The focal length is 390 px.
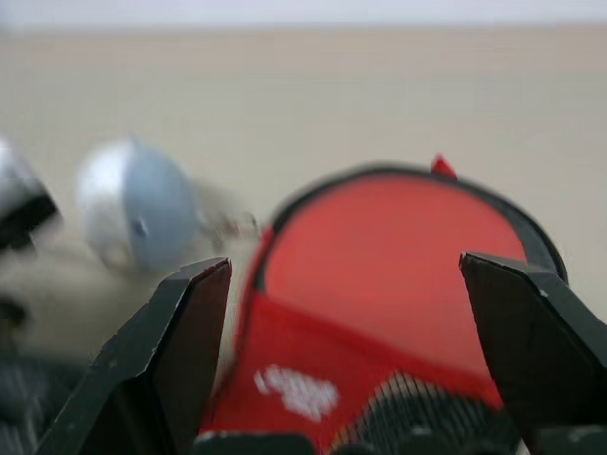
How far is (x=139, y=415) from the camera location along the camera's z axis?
60 millimetres

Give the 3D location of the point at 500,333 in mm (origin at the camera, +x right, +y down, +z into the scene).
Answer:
(44, 23, 85)

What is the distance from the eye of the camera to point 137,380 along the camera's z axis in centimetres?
5.8

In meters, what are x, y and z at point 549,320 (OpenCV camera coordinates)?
(0.044, 0.017, 0.069)

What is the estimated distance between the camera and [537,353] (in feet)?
0.24

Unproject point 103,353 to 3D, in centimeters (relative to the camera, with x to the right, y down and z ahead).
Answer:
(-3.2, 2.0, 6.2)

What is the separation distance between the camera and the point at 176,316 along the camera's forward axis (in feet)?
0.23

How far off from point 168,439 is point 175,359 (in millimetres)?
13

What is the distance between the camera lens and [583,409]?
0.06 m

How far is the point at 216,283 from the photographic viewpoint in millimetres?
93

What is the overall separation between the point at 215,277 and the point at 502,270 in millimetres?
65

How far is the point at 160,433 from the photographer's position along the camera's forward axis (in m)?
0.06

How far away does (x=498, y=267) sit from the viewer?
0.09 m

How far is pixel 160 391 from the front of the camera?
0.06 meters
